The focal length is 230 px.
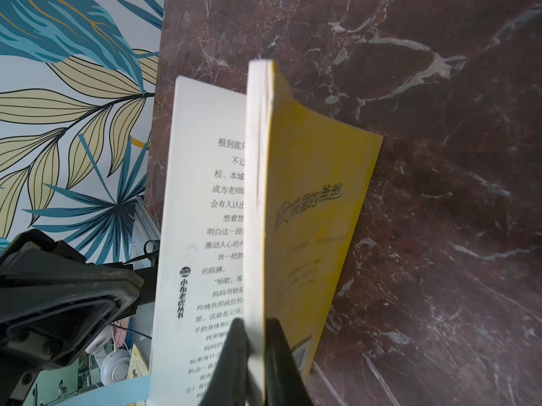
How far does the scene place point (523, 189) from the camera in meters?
0.13

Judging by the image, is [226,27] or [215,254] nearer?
[215,254]

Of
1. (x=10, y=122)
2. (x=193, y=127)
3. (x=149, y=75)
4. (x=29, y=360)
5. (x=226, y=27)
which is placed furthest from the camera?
(x=149, y=75)

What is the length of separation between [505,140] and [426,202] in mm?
46

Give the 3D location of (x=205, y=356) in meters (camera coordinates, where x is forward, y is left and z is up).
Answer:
(0.142, 0.042, -0.090)

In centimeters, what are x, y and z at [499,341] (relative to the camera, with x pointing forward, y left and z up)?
(13.6, -12.4, -7.0)

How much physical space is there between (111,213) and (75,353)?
58.1cm

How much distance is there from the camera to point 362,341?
0.618 feet

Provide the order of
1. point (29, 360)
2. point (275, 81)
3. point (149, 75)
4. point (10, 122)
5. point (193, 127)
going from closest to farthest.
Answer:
point (275, 81), point (193, 127), point (29, 360), point (10, 122), point (149, 75)

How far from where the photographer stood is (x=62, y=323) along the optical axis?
0.14 meters

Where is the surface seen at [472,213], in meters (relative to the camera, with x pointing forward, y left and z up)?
(0.141, -0.116, -0.005)

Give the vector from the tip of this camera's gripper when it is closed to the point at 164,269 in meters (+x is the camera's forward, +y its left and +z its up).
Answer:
(0.026, 0.052, 0.015)

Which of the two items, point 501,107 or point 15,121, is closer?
point 501,107

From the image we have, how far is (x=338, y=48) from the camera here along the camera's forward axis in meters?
0.20

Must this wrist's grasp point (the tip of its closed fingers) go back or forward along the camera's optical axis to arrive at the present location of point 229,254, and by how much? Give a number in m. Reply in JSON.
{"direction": "forward", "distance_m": 0.036}

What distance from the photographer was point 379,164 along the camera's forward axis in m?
0.18

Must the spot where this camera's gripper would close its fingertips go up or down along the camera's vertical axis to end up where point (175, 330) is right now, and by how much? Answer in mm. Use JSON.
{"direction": "down", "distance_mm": 21}

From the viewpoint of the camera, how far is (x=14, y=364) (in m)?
0.13

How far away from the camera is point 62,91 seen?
1.506 ft

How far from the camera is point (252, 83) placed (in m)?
0.07

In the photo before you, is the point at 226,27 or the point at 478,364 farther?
the point at 226,27

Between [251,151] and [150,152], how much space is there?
1.921 ft

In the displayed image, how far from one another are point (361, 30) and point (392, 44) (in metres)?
0.03

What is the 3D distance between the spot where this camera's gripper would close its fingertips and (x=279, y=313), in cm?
2.1

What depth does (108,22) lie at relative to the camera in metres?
0.47

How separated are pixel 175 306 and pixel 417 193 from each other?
0.17 m
